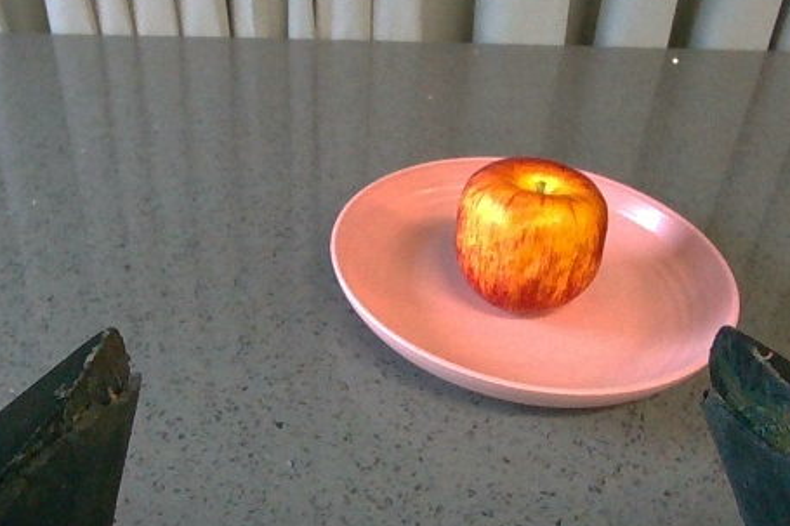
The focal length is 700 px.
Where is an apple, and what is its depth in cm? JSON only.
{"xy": [532, 216], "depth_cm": 30.1}
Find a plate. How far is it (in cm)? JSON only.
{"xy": [632, 337], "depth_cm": 32.2}
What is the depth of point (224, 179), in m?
0.46
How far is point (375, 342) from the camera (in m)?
0.32
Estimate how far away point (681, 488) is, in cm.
25.5
